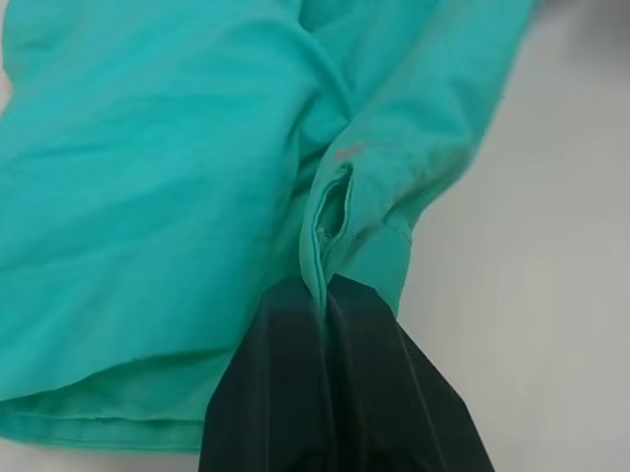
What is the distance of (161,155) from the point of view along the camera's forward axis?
15.2 cm

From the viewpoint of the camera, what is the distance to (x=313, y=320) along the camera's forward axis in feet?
0.24

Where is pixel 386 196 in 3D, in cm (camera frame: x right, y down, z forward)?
(1.4, -0.7, 10.2)

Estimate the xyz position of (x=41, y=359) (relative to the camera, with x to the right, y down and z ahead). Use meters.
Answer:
(-0.068, 0.031, 0.124)

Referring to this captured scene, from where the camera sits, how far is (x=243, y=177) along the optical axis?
5.71 inches

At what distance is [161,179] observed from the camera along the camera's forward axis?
145 millimetres

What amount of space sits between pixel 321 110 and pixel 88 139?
0.08 meters

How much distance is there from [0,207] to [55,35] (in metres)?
0.12

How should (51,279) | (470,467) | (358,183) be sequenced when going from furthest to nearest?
1. (51,279)
2. (358,183)
3. (470,467)

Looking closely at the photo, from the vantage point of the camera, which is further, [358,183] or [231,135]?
[231,135]

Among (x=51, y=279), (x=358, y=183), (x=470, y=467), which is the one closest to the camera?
(x=470, y=467)

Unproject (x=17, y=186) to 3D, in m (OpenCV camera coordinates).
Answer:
(-0.087, -0.015, 0.147)

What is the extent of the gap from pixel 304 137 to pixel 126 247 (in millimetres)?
67

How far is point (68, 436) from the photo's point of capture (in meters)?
0.13

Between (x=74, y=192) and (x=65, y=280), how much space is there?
27 mm

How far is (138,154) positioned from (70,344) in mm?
59

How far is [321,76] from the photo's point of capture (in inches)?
7.26

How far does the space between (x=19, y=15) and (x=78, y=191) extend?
146 mm

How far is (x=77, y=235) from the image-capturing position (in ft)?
0.45

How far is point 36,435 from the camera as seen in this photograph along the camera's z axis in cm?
13.7

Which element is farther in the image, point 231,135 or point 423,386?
point 231,135

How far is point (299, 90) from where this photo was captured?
172 mm
